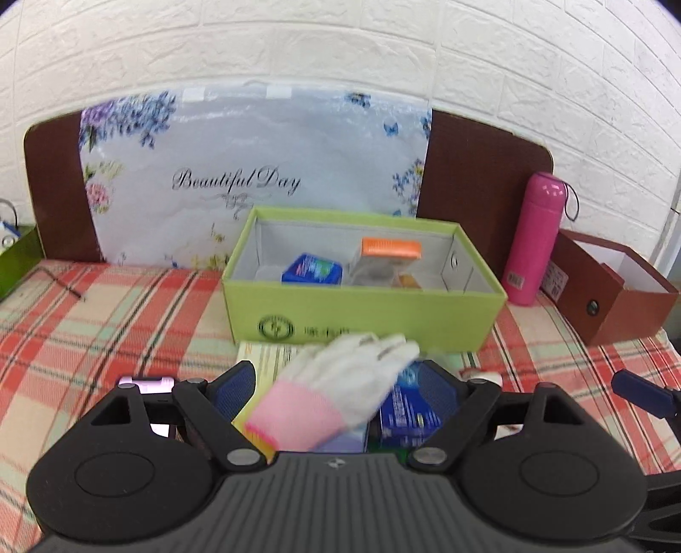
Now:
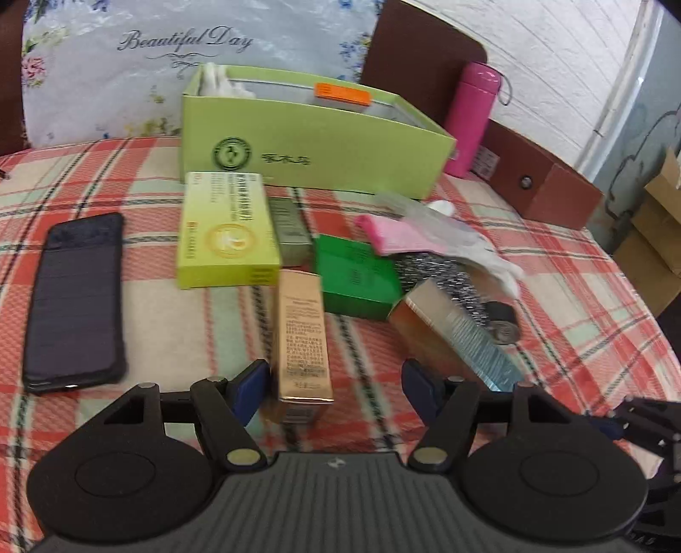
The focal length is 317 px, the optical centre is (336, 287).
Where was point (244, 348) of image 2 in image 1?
hidden
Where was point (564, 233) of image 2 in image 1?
[634, 349]
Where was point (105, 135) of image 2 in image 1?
[174, 264]
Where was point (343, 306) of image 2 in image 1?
hidden
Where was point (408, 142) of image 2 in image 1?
[453, 309]
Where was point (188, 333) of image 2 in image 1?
hidden
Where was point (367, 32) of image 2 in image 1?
[419, 159]
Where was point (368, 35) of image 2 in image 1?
[421, 162]
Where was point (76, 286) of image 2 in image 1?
hidden
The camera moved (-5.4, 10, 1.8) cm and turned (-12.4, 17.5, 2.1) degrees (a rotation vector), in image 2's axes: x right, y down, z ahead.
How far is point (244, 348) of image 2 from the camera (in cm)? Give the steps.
In image 1: hidden, so can't triangulate
Estimated depth ~ 17.4 cm
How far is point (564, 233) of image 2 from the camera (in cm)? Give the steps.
In image 1: (634, 349)
Lens distortion: too large to triangulate
Estimated depth ~ 49.7 cm
